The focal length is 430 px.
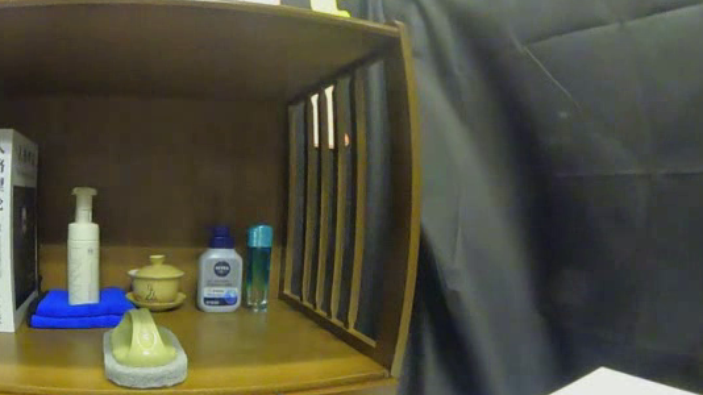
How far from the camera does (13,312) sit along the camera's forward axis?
1.164 ft

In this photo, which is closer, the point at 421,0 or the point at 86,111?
the point at 86,111

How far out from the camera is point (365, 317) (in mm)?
509

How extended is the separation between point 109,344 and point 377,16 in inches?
55.57

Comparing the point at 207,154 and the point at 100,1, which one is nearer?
the point at 100,1

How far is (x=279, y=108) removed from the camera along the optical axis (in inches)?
28.58

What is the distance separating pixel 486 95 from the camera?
1143mm

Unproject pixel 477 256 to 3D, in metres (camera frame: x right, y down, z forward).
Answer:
(0.335, 0.158, 1.082)

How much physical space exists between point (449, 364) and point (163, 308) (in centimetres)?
79.0

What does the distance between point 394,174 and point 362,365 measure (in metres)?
0.217

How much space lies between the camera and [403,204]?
0.407 metres

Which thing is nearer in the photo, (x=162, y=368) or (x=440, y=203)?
(x=162, y=368)

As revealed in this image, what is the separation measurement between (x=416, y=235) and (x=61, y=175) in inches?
20.38

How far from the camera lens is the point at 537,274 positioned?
962 millimetres

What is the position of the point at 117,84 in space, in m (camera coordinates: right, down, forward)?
(-0.314, -0.193, 0.528)

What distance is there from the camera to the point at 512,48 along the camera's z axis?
3.478ft

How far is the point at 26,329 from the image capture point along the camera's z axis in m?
0.363
